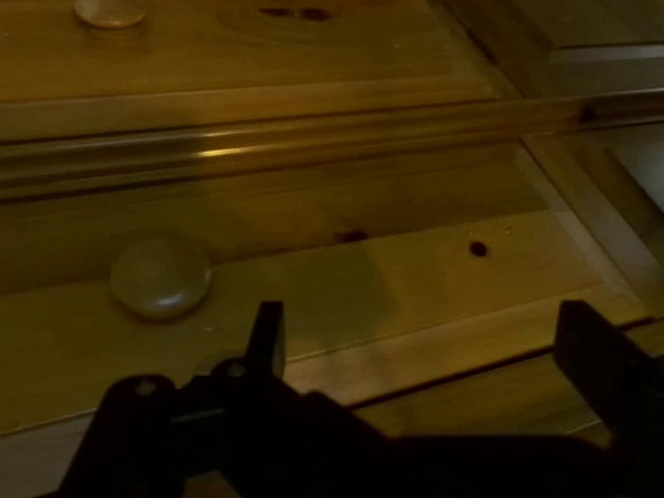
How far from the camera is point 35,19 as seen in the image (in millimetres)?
333

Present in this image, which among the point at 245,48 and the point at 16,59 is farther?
the point at 245,48

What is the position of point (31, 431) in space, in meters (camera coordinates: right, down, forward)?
(-0.118, 0.072, 0.197)

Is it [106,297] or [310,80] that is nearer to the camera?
[106,297]

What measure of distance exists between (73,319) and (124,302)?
0.026m

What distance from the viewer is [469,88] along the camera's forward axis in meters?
0.386

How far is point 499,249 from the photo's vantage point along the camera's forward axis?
0.300m

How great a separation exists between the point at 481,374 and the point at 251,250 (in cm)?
13.3

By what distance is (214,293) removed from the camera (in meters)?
0.247

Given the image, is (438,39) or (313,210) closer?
(313,210)

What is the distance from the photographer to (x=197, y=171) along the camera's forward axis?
11.70 inches

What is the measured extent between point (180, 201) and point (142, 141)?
40 millimetres

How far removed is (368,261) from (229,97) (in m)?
0.143

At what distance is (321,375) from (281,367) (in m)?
0.085

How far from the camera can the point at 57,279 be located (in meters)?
0.239

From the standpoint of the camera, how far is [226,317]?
24.1 centimetres

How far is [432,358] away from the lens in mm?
250

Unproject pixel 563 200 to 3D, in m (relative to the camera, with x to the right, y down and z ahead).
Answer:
(0.155, -0.033, 0.342)

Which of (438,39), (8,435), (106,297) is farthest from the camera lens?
(438,39)

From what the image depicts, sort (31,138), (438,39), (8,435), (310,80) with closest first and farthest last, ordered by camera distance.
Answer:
(8,435) → (31,138) → (310,80) → (438,39)

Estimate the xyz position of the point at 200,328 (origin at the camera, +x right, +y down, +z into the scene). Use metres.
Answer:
(-0.061, 0.037, 0.235)

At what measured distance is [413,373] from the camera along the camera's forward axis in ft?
0.798

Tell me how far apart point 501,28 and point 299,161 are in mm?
272
